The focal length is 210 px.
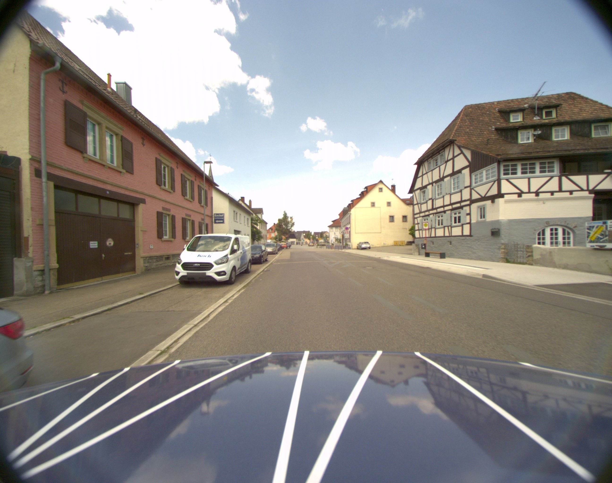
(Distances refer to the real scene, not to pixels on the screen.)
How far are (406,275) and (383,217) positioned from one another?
116 ft

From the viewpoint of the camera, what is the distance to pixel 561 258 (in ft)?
30.9

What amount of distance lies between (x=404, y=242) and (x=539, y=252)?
2882 centimetres

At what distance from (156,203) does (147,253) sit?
116 inches

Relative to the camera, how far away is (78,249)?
795 cm

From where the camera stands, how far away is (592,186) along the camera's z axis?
11672 mm

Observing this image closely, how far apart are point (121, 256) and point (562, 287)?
1731 cm

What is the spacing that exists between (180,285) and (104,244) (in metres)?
4.70

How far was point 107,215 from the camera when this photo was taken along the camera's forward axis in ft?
35.2

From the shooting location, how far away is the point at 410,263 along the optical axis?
15032 millimetres

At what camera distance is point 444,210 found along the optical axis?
1733 centimetres

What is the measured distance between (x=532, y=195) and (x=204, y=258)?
679 inches

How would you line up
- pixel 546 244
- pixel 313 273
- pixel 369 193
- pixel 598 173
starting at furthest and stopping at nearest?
pixel 369 193
pixel 598 173
pixel 546 244
pixel 313 273

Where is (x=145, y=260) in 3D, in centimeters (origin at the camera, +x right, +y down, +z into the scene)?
(-847, 84, 1123)

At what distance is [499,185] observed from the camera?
12.4 metres

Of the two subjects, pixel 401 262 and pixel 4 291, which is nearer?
pixel 4 291

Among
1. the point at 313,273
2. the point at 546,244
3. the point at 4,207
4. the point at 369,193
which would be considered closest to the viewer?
the point at 4,207

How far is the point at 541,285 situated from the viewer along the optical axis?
7.43 m

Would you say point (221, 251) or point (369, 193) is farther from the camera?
point (369, 193)

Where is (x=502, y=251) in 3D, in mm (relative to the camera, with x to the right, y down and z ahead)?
(11278, 412, 12399)

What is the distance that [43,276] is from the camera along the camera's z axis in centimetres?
646

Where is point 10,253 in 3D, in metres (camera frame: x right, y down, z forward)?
(-8.29, 0.27, 6.00)
